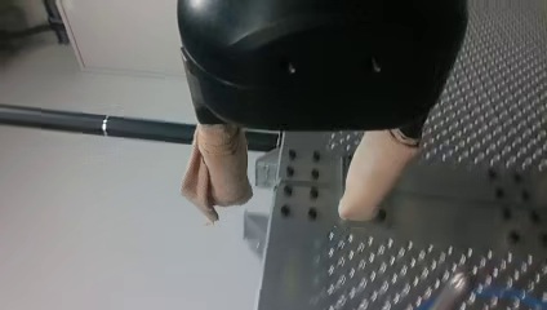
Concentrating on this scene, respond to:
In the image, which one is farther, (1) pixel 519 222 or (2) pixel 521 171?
(2) pixel 521 171

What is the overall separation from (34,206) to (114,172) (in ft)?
0.903

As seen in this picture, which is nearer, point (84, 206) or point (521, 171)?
point (521, 171)

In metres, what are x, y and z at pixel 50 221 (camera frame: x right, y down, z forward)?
(-0.747, 0.179, 1.295)

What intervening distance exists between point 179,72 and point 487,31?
4.257 feet

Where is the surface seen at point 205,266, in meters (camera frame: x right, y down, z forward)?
(-0.221, 0.305, 1.202)

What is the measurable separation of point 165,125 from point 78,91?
4.417 ft

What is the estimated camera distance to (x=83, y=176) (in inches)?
56.47

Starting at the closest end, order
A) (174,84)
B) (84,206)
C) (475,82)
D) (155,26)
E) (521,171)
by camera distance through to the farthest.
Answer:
(521,171), (475,82), (84,206), (155,26), (174,84)

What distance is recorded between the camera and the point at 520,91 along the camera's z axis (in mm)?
615

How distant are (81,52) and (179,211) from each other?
3.023 ft

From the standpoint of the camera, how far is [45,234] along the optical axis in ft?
4.132

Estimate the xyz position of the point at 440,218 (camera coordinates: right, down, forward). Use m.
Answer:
(0.177, 0.056, 0.427)

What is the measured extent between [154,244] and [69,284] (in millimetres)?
257

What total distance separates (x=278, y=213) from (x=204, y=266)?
2.789 ft

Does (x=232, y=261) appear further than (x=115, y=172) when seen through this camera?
No

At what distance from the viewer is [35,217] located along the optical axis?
130.3 cm

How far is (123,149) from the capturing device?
154.1 cm

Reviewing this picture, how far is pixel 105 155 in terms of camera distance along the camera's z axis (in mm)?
1511

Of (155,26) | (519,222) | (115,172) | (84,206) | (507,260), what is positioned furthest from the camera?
(155,26)

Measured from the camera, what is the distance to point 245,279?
46.17 inches

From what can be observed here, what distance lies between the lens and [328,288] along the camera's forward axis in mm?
364

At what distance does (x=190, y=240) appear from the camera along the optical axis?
126.6 centimetres
